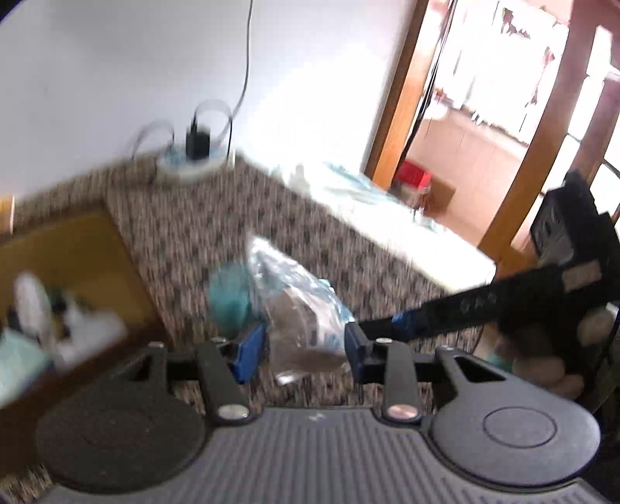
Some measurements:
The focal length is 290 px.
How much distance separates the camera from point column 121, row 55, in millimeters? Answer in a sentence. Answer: In camera coordinates, point column 121, row 55 has a depth of 390mm.
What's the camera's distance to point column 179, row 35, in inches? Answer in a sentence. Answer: Point column 179, row 35 appears at a camera distance of 18.1in.
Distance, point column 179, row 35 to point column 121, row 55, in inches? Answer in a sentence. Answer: Between point column 179, row 35 and point column 121, row 55, the distance is 5.8in.
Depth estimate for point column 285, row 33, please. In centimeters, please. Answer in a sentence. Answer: Point column 285, row 33 lies at roughly 66.8cm from the camera.
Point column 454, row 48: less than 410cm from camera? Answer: Yes
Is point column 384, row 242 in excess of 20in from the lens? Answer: Yes
